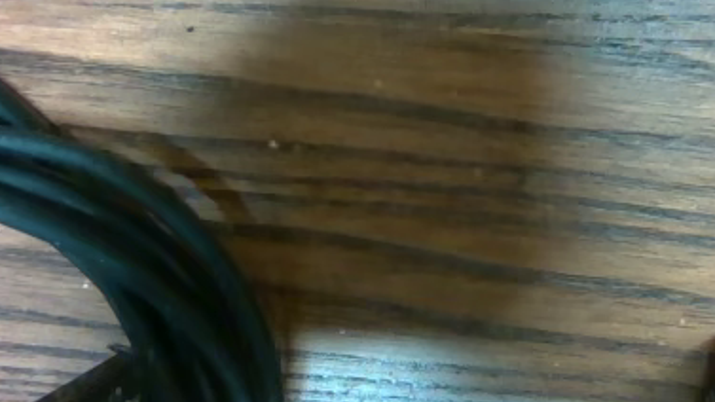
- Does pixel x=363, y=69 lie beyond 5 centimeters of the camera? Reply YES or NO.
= YES
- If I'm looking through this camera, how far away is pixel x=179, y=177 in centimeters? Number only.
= 10
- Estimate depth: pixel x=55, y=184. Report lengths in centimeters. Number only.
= 10
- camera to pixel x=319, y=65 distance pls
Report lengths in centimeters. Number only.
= 9
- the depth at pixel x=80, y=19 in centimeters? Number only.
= 9
